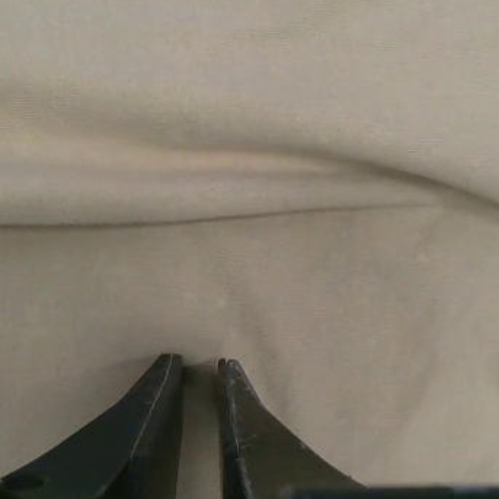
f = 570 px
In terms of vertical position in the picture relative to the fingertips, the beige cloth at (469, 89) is further up.
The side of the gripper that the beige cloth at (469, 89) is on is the right.
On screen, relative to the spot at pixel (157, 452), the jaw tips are higher.
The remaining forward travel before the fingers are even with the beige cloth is 7.5cm.
